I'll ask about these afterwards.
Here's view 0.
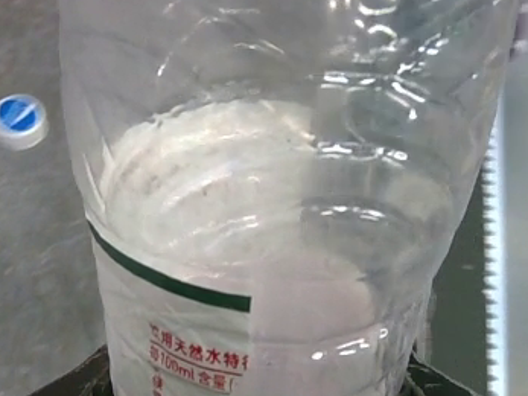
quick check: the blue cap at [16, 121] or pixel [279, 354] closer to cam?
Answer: pixel [279, 354]
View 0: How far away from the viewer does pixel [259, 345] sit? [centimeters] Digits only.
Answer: 7.1
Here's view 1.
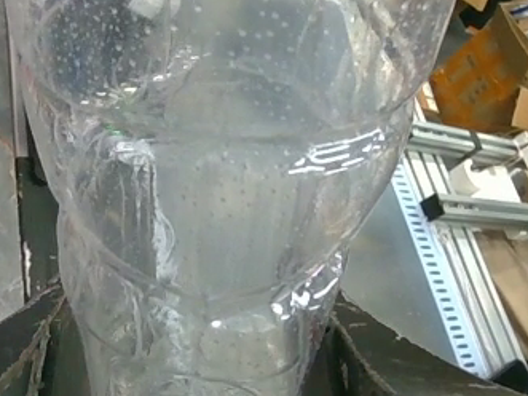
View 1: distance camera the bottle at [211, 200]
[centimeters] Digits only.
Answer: 9.5
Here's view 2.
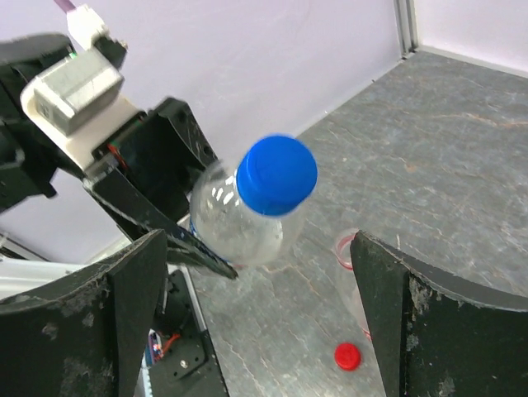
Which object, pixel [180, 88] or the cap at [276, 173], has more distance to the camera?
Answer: pixel [180, 88]
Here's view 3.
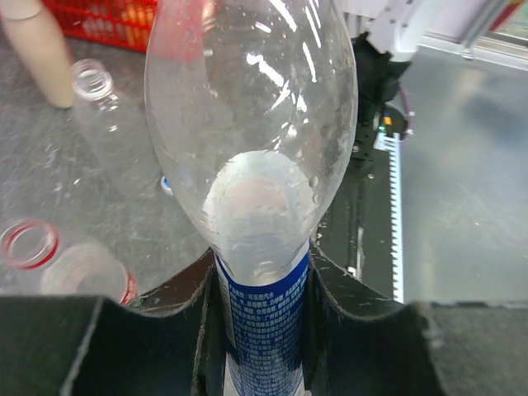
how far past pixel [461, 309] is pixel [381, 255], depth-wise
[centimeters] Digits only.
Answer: 43.1
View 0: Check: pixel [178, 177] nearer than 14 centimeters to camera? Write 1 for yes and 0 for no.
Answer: 1
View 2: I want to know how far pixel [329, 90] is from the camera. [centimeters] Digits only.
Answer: 79.9
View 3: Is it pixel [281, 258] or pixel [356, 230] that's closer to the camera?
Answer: pixel [281, 258]
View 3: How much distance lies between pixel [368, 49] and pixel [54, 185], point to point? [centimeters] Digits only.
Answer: 48.1
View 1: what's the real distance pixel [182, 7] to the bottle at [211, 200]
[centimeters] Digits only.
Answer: 2.9
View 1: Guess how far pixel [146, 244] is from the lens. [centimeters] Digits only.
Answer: 10.0
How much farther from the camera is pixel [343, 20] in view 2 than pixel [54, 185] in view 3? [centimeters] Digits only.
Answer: 26.5
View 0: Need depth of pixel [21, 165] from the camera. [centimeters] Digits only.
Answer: 37.2
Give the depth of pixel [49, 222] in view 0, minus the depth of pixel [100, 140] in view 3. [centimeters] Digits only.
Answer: -13.0
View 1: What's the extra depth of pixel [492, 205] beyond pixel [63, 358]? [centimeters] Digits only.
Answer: 76.8
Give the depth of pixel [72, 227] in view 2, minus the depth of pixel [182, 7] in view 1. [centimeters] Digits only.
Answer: 64.4
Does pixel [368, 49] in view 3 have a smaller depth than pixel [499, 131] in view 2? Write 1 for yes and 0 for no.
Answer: 1
